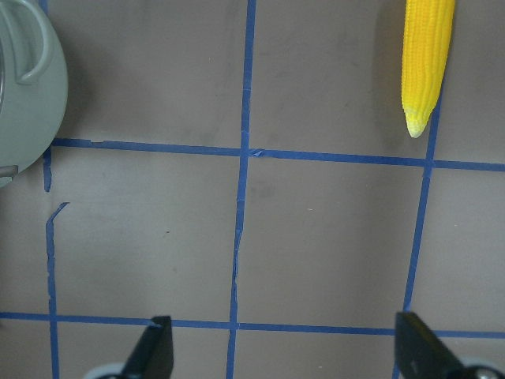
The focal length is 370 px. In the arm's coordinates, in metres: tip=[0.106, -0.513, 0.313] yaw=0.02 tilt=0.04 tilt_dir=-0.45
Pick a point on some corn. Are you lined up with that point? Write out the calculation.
Corn: pixel (428, 17)
Spot straight below the gripper: (257, 206)
Gap right in the image ≈ 0.188 m
Gap up in the image ≈ 0.211 m
Image right, in the arm's axes = (cos(yaw), sin(yaw)) = (cos(0.02), sin(0.02)) = (1.000, 0.020)
Image up, in the arm's axes = (-sin(yaw), cos(yaw)) = (-0.020, 1.000)
Move = gap right × image right + gap up × image up = 0.188 × (1.000, 0.020) + 0.211 × (-0.020, 1.000) = (0.184, 0.215) m
Goal = tip + move = (0.106, -0.513) + (0.184, 0.215) = (0.290, -0.298) m
Distance to move = √(0.184² + 0.215²) = 0.283 m
Lined up (within 0.02 m)? 0.283 ≥ 0.02, so no
